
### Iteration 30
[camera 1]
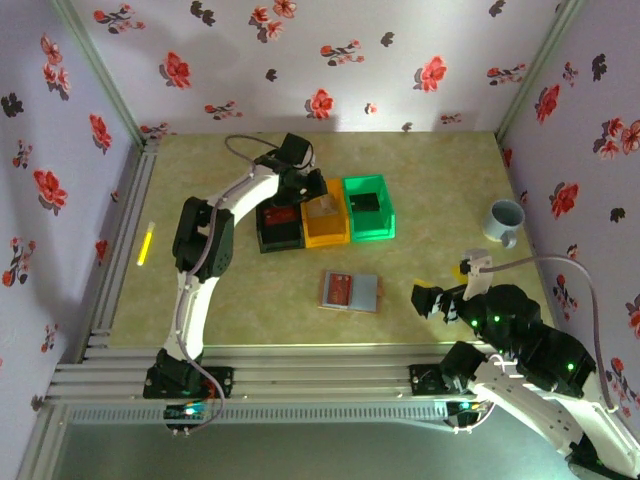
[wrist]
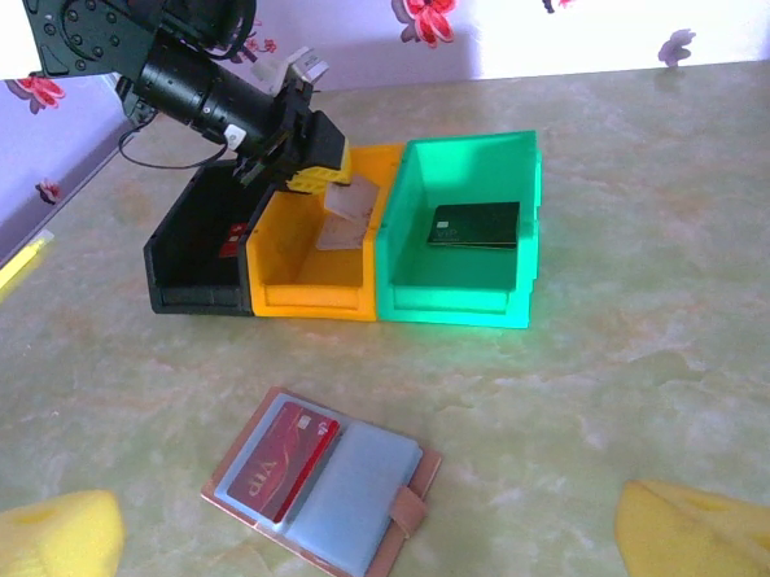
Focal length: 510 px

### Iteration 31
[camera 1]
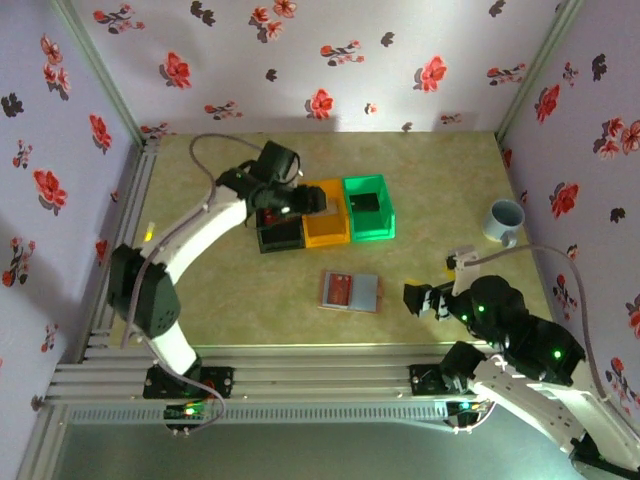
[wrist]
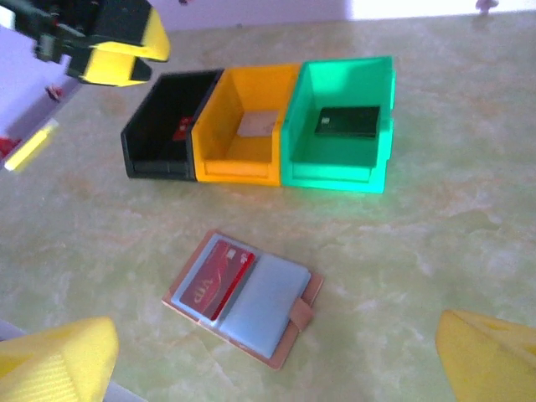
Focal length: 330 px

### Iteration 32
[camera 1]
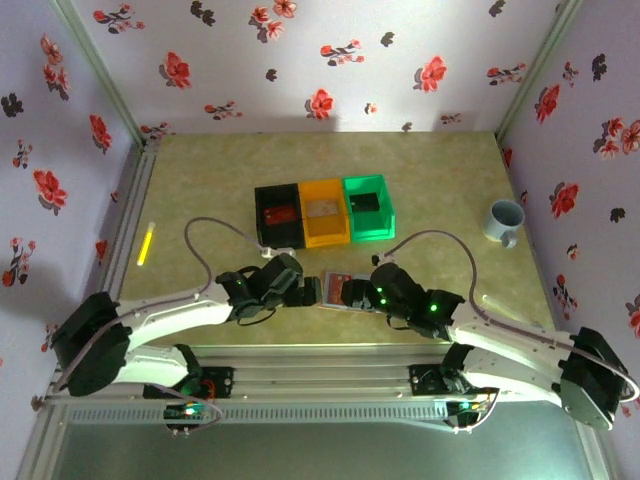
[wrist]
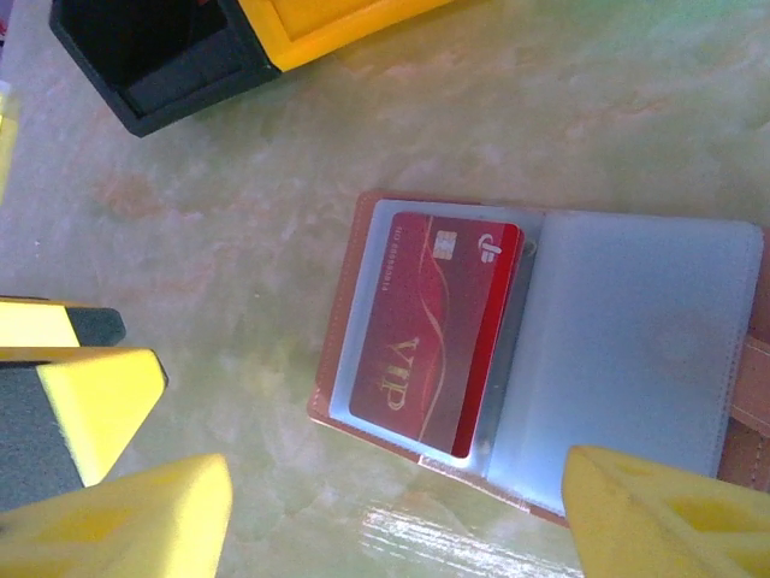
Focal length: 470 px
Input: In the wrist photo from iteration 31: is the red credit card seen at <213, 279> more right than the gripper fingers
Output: No
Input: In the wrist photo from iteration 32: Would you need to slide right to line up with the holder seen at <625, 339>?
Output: Yes
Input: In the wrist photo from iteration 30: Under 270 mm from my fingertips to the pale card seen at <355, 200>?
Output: No
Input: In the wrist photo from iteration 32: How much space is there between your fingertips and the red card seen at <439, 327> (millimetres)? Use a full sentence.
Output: Measured from the fingertips, the red card seen at <439, 327> is 89 mm away.
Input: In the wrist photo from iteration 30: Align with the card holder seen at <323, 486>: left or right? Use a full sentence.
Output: Aligning the TCP with the card holder seen at <323, 486> requires a shift to the left.
